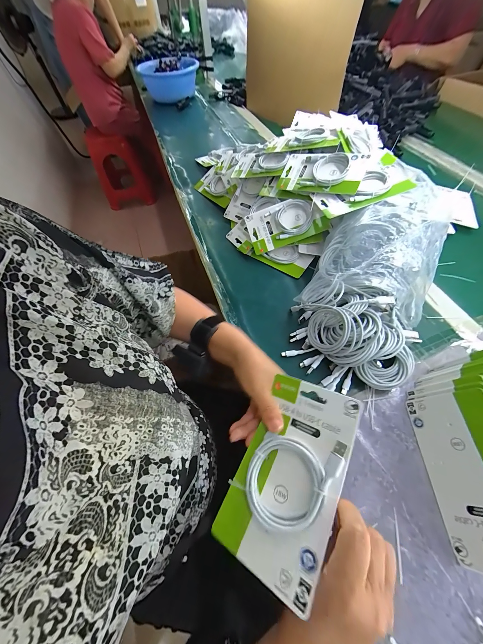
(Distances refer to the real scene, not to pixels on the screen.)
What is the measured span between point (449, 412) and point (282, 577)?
0.962 feet

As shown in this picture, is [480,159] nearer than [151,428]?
No

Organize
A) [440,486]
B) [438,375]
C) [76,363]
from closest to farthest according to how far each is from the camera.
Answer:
[76,363]
[440,486]
[438,375]

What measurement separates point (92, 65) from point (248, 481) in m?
2.313

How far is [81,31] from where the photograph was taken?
4.177ft

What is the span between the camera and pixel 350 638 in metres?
0.162

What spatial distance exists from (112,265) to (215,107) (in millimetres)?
1335

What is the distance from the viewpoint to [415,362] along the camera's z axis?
0.398 metres

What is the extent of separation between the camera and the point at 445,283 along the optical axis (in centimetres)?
49.9

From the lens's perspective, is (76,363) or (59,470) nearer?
(59,470)

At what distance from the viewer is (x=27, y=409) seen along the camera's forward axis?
144 mm

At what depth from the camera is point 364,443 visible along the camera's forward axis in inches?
13.17

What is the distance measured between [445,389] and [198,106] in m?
1.579

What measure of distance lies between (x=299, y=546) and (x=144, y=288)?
32.8 centimetres

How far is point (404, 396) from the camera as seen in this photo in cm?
36.8

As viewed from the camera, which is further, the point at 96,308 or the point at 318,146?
the point at 318,146

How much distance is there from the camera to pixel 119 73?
60.42 inches

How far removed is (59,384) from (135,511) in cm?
12.5

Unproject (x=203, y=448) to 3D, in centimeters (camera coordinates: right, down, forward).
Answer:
(-6.6, 22.1, 39.2)

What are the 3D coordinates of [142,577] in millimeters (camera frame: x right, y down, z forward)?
(-76, 195, 171)

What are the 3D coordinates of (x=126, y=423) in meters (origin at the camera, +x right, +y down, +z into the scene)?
(-0.102, 0.090, 0.198)

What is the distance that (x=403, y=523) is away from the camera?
287 millimetres

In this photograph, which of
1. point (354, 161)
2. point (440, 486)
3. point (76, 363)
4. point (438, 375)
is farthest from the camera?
point (354, 161)
